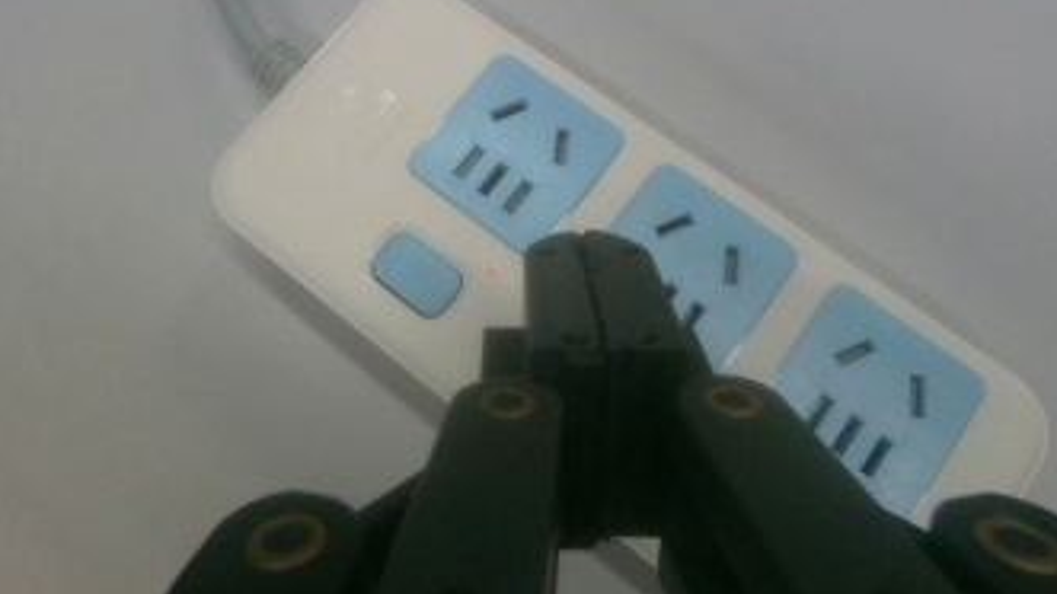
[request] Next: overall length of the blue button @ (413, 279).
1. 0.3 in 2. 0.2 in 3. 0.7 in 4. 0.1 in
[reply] 3
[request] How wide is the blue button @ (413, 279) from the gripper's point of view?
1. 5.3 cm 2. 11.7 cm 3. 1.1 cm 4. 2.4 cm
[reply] 3
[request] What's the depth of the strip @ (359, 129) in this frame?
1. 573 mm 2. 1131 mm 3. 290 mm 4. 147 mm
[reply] 4
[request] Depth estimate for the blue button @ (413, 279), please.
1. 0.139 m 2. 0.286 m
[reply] 1
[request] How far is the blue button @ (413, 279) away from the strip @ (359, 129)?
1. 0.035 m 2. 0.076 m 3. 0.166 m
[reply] 1
